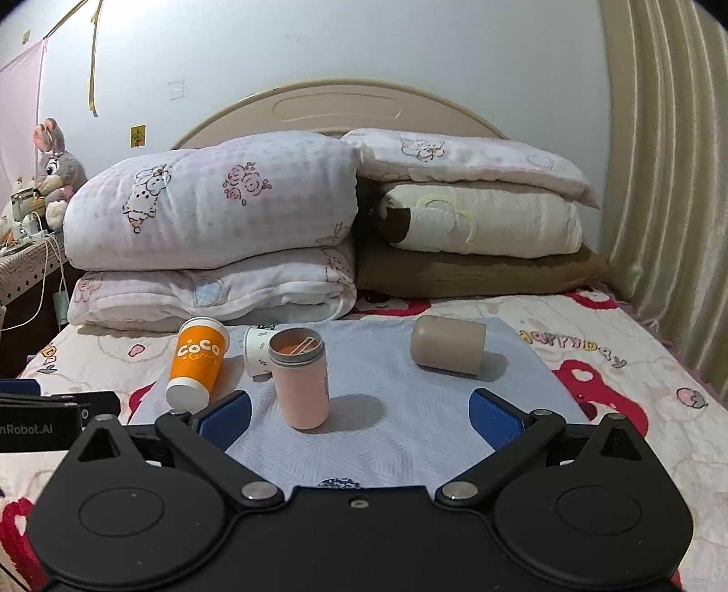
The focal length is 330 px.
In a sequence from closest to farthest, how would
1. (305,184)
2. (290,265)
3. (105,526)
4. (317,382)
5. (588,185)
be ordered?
1. (105,526)
2. (317,382)
3. (305,184)
4. (290,265)
5. (588,185)

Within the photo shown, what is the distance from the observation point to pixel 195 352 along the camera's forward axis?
1.417 ft

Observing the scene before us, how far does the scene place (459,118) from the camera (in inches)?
37.17

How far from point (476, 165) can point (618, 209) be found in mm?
836

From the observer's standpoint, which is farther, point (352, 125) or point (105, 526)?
point (352, 125)

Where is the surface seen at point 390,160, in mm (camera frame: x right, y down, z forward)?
(67, -322, 645)

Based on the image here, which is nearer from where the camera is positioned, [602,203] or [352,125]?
[352,125]

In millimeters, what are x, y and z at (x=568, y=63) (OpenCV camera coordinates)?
(830, -999, 854)

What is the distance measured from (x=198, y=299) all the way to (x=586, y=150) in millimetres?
1451

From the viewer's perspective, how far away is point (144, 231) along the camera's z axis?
52.1cm

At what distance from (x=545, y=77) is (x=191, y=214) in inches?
51.11

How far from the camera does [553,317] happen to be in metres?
0.667

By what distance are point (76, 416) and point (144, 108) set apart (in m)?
1.389

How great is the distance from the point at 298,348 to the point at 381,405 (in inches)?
5.78

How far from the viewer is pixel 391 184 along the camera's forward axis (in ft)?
2.267

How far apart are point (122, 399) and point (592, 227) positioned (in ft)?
5.350

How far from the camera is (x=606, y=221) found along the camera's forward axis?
3.571 feet

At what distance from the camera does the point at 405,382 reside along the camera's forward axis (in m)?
0.478

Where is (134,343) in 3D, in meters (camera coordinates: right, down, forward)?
(-0.457, 0.056, 0.582)

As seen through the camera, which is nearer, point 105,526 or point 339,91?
point 105,526

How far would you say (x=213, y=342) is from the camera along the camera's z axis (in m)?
0.464

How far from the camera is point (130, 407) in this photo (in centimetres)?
43.1

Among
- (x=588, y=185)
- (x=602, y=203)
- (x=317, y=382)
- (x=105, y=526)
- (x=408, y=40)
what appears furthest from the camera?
(x=602, y=203)
